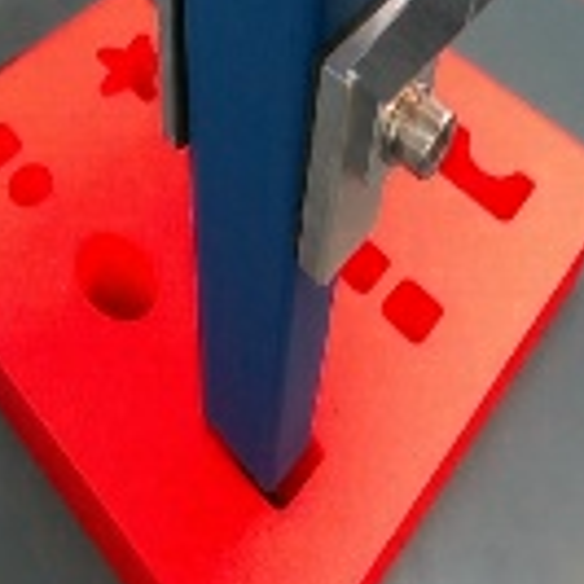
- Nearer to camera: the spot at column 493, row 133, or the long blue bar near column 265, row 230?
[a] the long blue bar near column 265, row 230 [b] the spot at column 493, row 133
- [a]
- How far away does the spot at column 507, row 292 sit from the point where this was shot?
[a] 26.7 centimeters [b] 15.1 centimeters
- [a]
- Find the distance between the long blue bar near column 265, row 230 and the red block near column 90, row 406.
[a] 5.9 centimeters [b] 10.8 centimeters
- [b]
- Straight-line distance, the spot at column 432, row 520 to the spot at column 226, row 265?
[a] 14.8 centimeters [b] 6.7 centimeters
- [a]
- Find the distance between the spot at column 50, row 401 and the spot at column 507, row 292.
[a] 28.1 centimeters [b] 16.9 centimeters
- [b]
